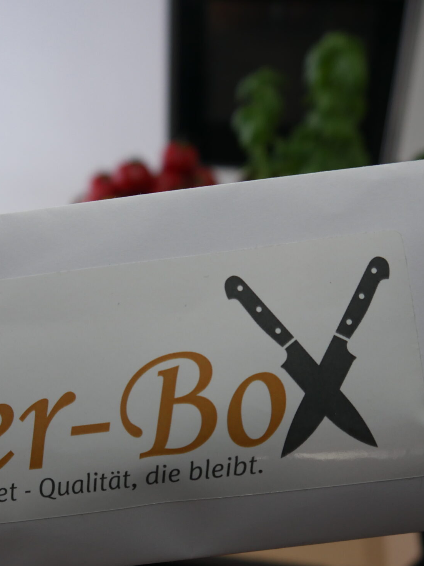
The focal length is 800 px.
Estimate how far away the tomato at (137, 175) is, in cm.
105.0
